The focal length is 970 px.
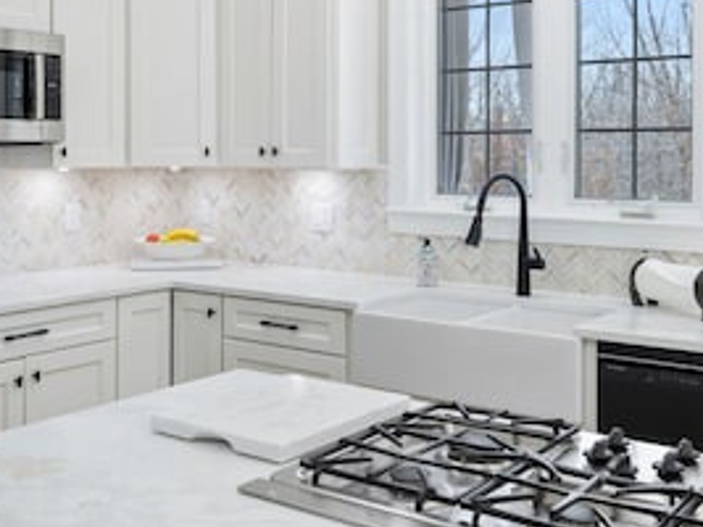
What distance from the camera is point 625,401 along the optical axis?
108 inches

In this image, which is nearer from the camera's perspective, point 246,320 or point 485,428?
point 485,428

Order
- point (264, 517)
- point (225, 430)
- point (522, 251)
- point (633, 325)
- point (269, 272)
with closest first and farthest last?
point (264, 517), point (225, 430), point (633, 325), point (522, 251), point (269, 272)

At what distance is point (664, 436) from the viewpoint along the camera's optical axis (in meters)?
2.66

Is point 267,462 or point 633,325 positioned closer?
point 267,462

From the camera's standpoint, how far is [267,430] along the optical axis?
1580 millimetres

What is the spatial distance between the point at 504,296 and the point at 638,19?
1090 millimetres

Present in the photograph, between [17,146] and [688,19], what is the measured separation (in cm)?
246

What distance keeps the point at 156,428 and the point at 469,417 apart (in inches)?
20.6

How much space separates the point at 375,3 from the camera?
3.85 m

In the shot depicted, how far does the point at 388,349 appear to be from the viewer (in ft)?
10.4

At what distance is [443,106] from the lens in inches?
153

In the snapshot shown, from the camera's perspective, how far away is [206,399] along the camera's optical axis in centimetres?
180

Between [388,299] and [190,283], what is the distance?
2.62 feet

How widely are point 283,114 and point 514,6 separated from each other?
3.28ft

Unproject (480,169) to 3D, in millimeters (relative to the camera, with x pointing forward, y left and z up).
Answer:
(3790, -506, 371)

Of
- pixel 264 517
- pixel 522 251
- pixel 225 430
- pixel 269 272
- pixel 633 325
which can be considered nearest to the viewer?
pixel 264 517

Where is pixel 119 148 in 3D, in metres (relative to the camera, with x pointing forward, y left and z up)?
(3.90, 0.94, 0.47)

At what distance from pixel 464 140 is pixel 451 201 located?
25 cm

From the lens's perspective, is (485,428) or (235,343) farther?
(235,343)

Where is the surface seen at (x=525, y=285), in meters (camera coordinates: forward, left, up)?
(3.48, -0.62, -0.07)

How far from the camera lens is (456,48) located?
3.82 metres

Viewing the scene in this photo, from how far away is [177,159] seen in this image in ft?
13.1
